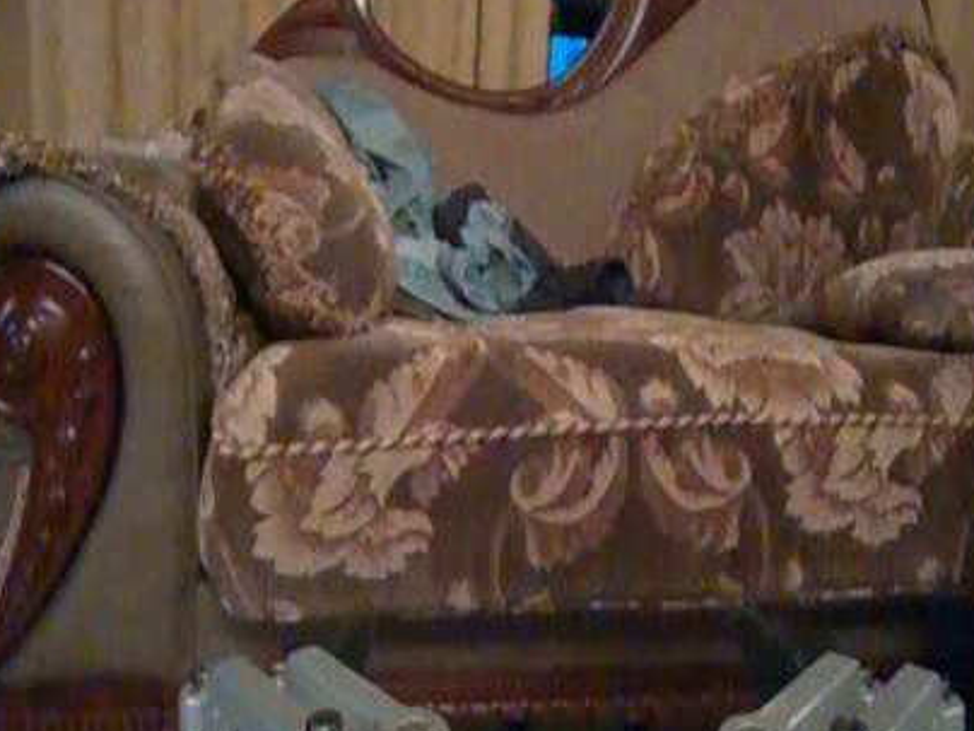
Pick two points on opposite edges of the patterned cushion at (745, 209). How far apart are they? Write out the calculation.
Real size ≈ 74.6 cm
Edges: (630, 268), (953, 104)
Apparent size = sqrt((953 - 630)^2 + (268 - 104)^2) = 362 px
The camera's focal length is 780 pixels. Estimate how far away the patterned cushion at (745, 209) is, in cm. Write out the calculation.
Distance from the camera = focal length * real size / apparent size = 780 * 74.6 / 362 = 160.7 cm
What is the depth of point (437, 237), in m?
1.422
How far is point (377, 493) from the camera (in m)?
0.841
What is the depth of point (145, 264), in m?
0.837
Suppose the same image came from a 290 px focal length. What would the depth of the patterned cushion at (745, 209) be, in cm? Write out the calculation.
Distance from the camera = focal length * real size / apparent size = 290 * 74.6 / 362 = 59.8 cm
